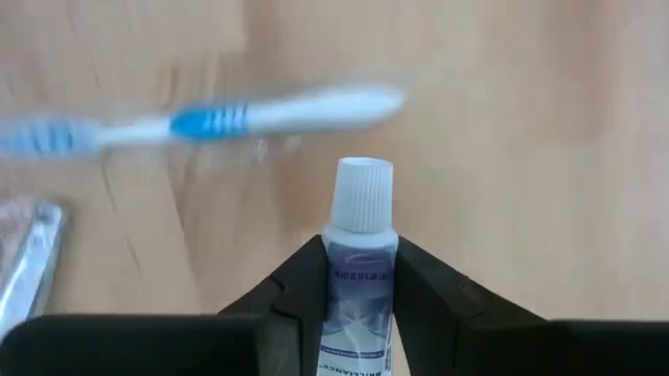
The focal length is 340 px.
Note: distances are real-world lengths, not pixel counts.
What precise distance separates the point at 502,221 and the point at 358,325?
8.9cm

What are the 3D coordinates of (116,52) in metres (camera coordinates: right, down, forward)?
(-0.090, -0.057, 0.140)

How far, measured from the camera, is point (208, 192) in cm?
14.8

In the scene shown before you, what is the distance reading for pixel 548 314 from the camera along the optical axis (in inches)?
5.87

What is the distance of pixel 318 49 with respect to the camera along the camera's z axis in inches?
5.39

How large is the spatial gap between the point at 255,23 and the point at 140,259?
0.115 metres

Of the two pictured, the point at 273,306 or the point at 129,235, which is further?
the point at 129,235

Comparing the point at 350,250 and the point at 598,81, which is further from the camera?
the point at 598,81

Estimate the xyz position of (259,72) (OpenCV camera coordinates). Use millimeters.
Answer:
(-30, -48, 139)

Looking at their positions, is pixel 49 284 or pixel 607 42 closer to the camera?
pixel 607 42

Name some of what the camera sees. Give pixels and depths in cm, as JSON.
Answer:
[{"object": "small white tube", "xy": [360, 274], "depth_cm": 8.8}]

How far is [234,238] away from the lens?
0.150 m

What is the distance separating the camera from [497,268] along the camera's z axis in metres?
0.147

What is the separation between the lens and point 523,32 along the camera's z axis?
13.3cm

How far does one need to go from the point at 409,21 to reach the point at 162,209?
13.1 cm

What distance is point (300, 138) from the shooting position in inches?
5.61

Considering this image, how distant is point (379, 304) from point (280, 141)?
0.267 ft

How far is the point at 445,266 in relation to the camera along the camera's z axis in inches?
3.16
